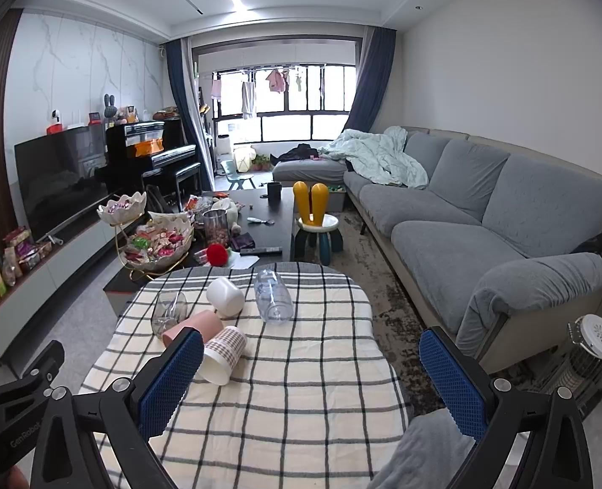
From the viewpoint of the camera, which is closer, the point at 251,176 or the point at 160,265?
the point at 160,265

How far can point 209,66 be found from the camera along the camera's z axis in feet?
10.921

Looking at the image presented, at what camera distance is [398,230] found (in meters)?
1.193

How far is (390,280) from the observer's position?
1466 mm

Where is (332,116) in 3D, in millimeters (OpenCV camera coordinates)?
(573, -2416, 4452)

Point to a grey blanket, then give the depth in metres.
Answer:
(418, 463), 0.212 metres

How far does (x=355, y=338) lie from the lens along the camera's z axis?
1.520ft

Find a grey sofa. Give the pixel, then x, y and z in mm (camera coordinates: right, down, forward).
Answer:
(498, 226), at (1034, -108, 1082)

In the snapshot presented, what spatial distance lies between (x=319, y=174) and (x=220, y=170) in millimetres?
2074

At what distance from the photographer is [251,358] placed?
0.427 m

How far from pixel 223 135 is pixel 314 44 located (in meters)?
2.325

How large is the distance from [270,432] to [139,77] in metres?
3.659

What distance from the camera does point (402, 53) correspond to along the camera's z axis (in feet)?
8.635

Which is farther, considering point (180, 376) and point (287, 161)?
point (287, 161)

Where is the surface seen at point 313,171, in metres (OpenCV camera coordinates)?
(0.122, -0.722, 2.522)

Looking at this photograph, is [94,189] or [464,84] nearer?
[464,84]

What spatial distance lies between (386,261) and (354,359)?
51.81 inches

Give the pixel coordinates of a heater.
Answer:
[591,357]

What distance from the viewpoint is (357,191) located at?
1.964 m

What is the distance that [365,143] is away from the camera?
2528 millimetres

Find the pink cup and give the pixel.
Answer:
(193, 323)
